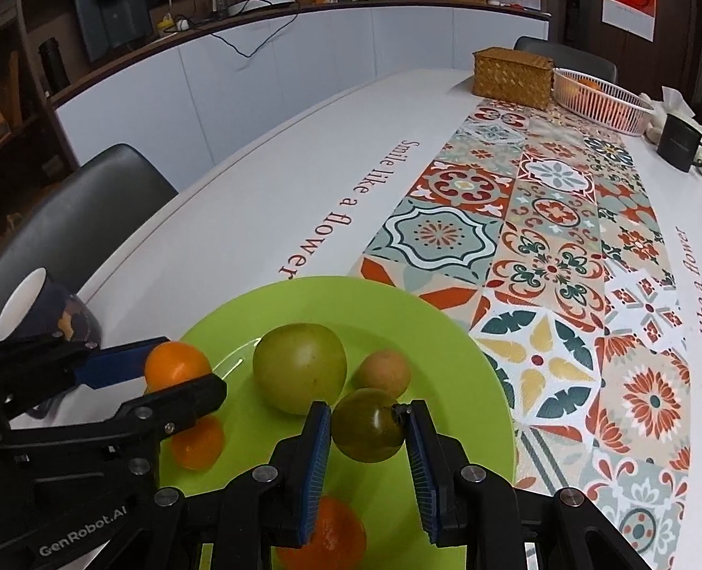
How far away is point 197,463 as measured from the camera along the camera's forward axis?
147 millimetres

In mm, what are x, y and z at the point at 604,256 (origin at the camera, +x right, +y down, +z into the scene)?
(229, -33, 242)

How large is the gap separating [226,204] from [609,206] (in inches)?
17.39

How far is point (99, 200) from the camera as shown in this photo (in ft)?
1.169

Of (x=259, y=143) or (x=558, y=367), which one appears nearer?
(x=558, y=367)

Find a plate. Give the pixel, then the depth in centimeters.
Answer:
[449, 348], 18.0 centimeters

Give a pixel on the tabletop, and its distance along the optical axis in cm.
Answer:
(253,229), 31.8 cm

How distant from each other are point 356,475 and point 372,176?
0.300 m

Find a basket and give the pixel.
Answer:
[602, 92]

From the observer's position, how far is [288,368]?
156mm

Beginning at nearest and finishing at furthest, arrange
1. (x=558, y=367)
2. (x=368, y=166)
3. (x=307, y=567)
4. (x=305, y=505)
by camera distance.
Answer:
(x=305, y=505) → (x=307, y=567) → (x=558, y=367) → (x=368, y=166)

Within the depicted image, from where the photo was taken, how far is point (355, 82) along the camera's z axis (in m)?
1.446

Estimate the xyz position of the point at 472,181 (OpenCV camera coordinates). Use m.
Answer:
(0.129, -0.115, 0.335)

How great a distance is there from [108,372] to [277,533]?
12.3 cm

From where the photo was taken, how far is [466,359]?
0.568 feet

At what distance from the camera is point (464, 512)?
58 millimetres

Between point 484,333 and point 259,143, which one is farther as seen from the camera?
point 259,143

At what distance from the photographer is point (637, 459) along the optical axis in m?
0.126

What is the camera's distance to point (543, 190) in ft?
1.036

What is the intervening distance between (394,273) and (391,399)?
5.83 inches
